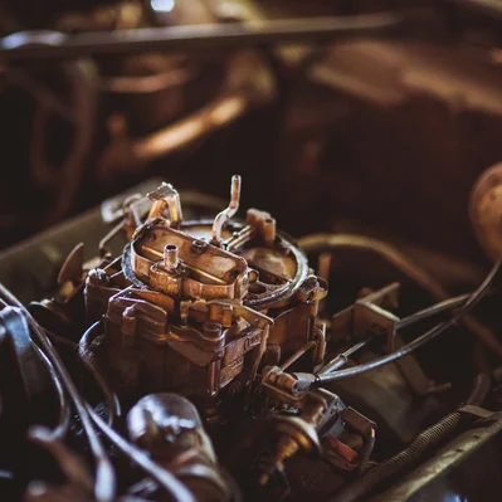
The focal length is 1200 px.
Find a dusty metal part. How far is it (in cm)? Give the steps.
Pixel: (203, 303)
Endpoints: (87, 318), (323, 283)
Size in the image = sqrt((323 - 87)^2 + (318 - 283)^2) = 239 px
Actual size: about 14.7 cm
Depth = focal length * actual size / size in the image = 1200 * 14.7 / 239 = 73.8 cm
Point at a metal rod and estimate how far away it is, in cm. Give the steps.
Pixel: (432, 311)
Endpoints: (395, 326), (469, 295)
Size in the image = sqrt((469 - 395)^2 + (326 - 295)^2) = 80 px
Actual size: about 6.0 cm
Depth = focal length * actual size / size in the image = 1200 * 6.0 / 80 = 90.0 cm
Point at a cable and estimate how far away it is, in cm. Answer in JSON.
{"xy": [404, 269], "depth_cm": 97.5}
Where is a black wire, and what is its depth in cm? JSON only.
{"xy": [430, 332], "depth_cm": 87.6}
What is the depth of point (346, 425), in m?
0.784
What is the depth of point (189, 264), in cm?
74.1
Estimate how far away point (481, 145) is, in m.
1.299
